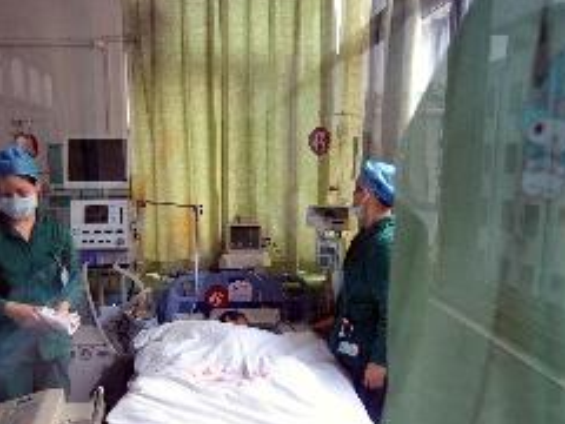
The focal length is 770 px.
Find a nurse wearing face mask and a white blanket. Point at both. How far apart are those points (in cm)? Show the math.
Nurse wearing face mask: pixel (368, 290), depth ≈ 291.8 cm
White blanket: pixel (236, 389), depth ≈ 306.7 cm
Difference across the image ≈ 63.3 cm
Depth difference = 306.7 - 291.8 = 14.9 cm
Straight-line distance = √(difference across the image² + depth difference²) = √(63.3² + 14.9²) = 65.0 cm
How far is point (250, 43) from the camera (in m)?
4.379
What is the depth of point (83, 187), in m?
3.951
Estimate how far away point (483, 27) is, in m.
1.000
